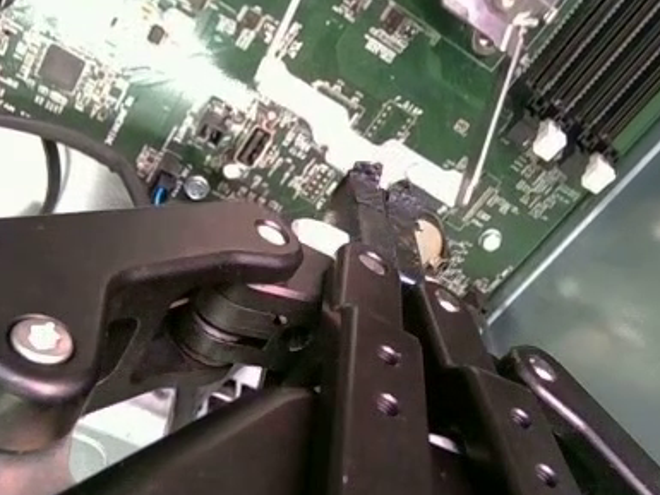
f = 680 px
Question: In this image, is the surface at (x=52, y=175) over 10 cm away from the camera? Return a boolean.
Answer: true

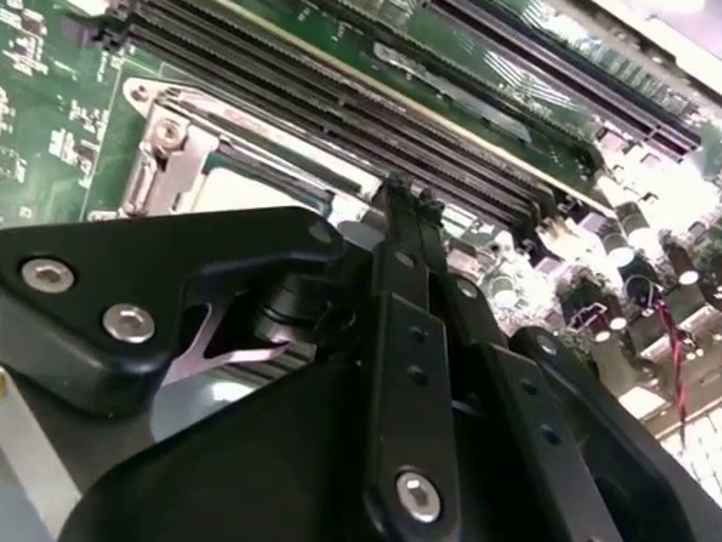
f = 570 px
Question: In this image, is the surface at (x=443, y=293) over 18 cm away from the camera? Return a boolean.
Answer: false

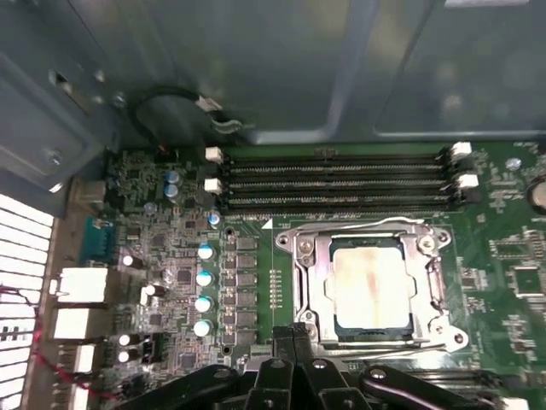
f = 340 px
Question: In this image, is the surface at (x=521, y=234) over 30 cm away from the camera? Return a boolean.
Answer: false

